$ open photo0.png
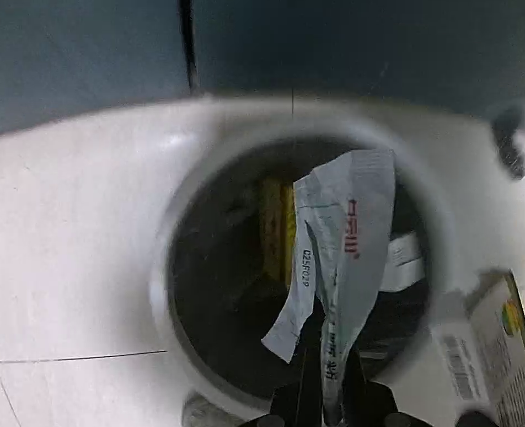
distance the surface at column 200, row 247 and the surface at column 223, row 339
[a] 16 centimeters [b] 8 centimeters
b
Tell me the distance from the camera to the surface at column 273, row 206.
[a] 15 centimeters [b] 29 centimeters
b
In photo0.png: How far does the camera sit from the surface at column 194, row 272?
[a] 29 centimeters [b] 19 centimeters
a
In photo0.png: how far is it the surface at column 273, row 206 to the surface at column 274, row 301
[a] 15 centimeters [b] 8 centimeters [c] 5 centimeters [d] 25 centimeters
b
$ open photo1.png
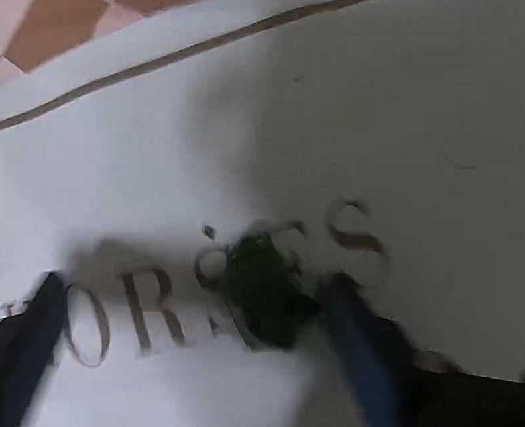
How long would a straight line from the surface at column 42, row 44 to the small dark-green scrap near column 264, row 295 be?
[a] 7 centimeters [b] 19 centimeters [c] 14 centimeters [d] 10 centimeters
c
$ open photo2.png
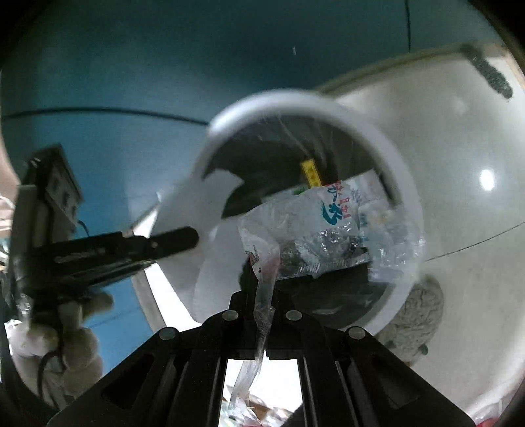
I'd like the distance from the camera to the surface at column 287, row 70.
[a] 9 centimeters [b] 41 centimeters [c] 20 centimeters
c
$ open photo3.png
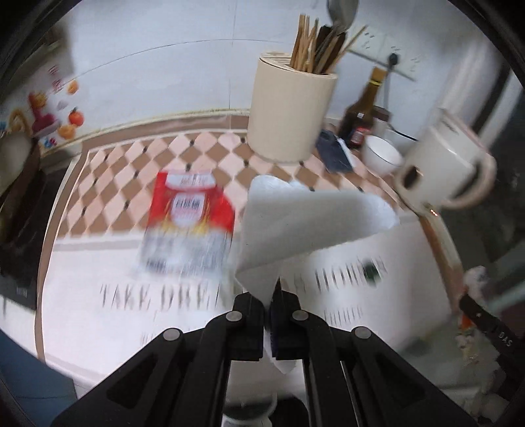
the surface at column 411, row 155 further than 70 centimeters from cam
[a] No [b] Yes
a
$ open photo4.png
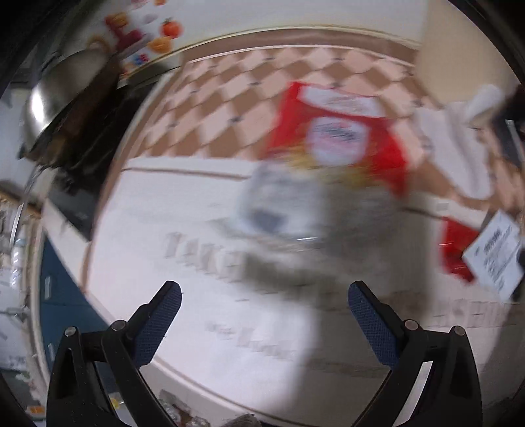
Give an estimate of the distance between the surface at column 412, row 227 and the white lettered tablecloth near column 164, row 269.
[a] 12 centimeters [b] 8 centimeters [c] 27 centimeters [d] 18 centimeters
c
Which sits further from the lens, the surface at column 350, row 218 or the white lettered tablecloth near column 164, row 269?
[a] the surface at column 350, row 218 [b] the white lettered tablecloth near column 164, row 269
b
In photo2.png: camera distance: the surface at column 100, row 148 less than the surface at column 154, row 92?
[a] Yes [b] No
b
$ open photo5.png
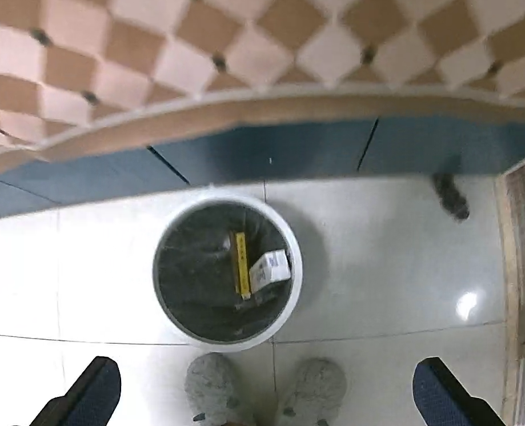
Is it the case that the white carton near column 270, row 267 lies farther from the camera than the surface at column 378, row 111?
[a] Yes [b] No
a
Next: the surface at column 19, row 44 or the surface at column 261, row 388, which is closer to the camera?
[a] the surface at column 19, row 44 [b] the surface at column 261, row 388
a
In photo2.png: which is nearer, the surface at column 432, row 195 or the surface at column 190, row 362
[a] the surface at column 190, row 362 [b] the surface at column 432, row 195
a
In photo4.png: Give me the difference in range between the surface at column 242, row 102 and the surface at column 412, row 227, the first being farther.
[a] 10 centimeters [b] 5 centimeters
a
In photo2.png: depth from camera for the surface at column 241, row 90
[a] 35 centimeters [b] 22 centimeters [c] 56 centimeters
b
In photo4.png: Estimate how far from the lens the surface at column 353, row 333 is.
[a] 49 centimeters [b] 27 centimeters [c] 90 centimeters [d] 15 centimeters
d
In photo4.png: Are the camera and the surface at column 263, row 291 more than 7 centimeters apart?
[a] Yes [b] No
a
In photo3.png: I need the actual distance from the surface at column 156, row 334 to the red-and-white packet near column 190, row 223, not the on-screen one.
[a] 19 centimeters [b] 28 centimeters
a
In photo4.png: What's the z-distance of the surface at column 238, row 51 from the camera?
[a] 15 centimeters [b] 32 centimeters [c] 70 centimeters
b
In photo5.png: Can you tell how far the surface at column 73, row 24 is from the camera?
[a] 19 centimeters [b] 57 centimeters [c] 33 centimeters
a
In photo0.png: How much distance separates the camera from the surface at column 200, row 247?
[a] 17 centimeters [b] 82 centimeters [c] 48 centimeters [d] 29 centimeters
d
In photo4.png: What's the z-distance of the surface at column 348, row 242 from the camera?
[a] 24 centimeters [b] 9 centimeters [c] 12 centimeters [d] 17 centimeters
d
